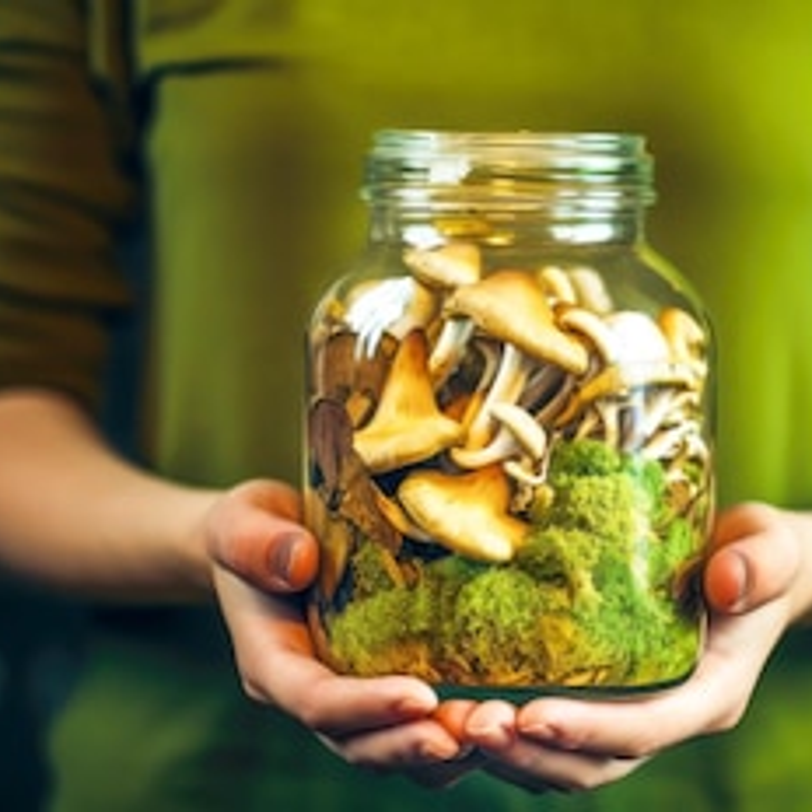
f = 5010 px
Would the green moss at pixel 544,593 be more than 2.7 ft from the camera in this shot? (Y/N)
Y
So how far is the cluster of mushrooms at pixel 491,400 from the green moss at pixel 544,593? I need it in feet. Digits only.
0.2
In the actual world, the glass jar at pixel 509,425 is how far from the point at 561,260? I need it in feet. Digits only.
0.3
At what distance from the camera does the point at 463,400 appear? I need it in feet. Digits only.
5.1
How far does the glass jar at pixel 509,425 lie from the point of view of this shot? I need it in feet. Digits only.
5.0
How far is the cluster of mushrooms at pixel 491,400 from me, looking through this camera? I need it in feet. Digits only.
5.0
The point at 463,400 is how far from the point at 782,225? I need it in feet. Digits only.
0.8
